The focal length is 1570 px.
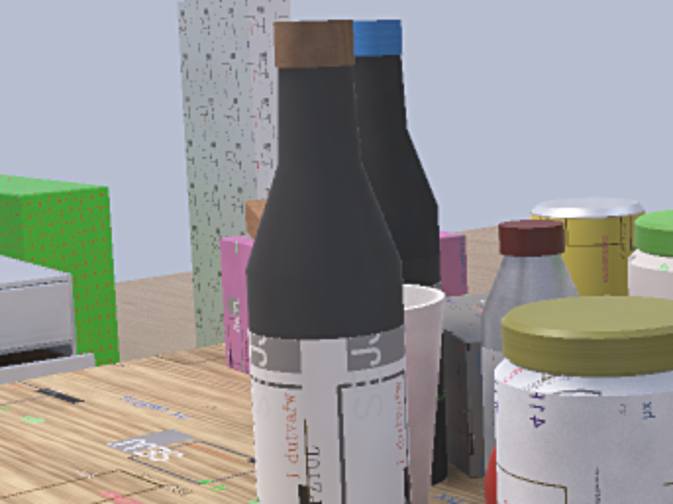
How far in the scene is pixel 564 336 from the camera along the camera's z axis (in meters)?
0.50

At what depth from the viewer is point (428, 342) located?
678mm

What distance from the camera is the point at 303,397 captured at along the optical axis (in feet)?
1.91

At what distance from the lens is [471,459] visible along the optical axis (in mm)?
790

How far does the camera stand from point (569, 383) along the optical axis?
500 mm

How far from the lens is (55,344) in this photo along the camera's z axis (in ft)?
8.03

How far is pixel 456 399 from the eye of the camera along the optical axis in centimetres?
80.3

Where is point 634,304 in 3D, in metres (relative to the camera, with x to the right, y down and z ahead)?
(0.103, 0.018, 0.539)

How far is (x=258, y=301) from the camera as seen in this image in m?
0.59

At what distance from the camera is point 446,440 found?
79.8 centimetres
